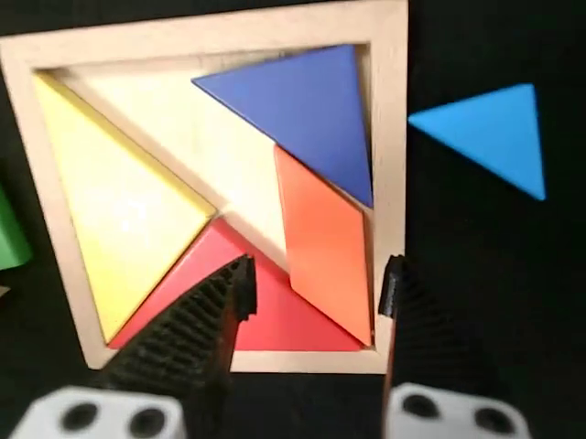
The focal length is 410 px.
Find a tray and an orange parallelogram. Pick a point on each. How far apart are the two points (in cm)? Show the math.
Tray: pixel (201, 32), depth ≈ 12.2 cm
Orange parallelogram: pixel (325, 238), depth ≈ 13.8 cm
Difference across the image ≈ 7.2 cm
Depth difference = 13.8 - 12.2 = 1.6 cm
Straight-line distance = sqrt(difference across the image^2 + depth difference^2) = sqrt(7.2^2 + 1.6^2) = 7.4 cm
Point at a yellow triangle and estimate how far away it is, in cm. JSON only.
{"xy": [119, 210], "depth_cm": 14.6}
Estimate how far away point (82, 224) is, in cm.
15.0
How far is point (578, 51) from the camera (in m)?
0.116
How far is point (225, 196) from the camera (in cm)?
14.1
